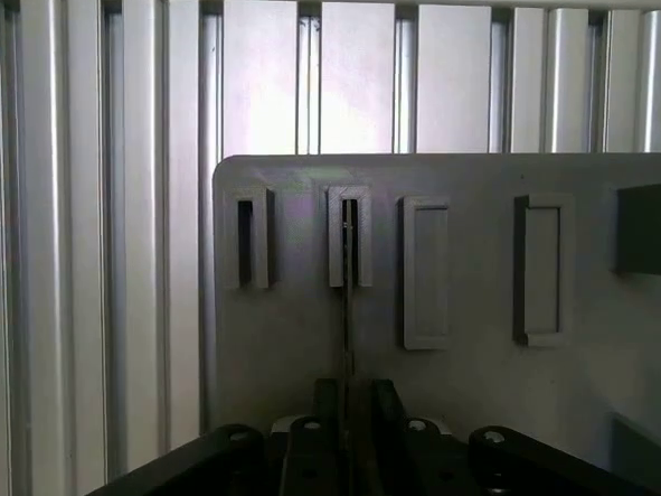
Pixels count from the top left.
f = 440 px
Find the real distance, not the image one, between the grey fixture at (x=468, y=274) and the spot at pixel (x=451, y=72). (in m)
The distance is about 0.08 metres.
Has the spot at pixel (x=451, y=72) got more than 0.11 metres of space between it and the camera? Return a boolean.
True
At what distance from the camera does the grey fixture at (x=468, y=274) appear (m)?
Depth: 0.18 metres.
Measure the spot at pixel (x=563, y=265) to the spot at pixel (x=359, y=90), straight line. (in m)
Approximately 0.11 metres.
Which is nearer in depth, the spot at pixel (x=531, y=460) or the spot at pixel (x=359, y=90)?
The nearer one is the spot at pixel (x=531, y=460).
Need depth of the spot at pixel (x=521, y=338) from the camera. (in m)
I'd say 0.17 metres.
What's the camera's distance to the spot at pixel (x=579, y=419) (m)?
Maybe 0.18 metres.
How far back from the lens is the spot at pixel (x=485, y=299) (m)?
Its depth is about 0.18 metres.
